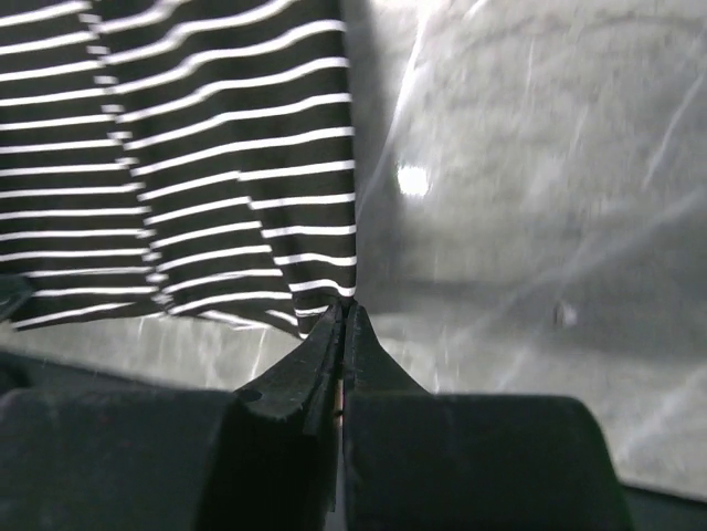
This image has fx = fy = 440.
For the point at [583, 214] versus the point at [86, 267], the deeper object is the point at [86, 267].
With the point at [681, 24] set to zero depth, the point at [303, 50] sits at 1 in.
From where the picture was taken, the point at [72, 122] is about 7 in away.
Taking depth into account, the point at [368, 259] and the point at [681, 24] are 5 in apart.
In camera coordinates, the point at [368, 259] has a depth of 7 in.
The depth of the point at [155, 267] is 8 in.
The distance from the point at [583, 214] to the point at [72, 122] is 8 in.
